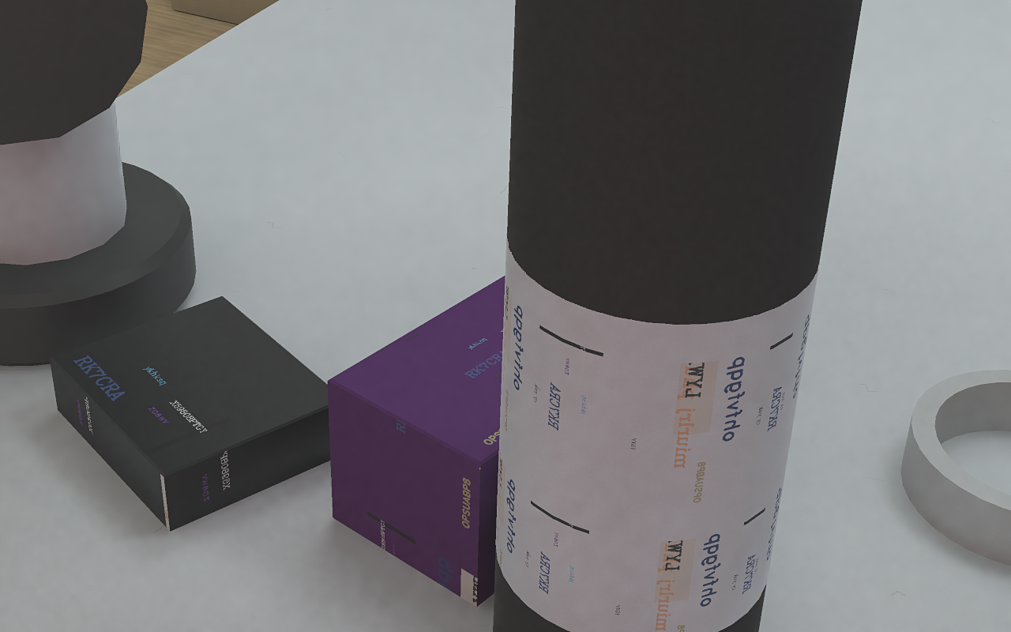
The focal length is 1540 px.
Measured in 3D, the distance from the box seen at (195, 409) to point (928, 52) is 56.9cm.
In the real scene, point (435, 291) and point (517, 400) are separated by 26.3cm, point to point.
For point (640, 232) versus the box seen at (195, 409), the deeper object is the box seen at (195, 409).
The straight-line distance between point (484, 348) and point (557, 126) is 17.7cm.
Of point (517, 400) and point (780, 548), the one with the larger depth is point (780, 548).
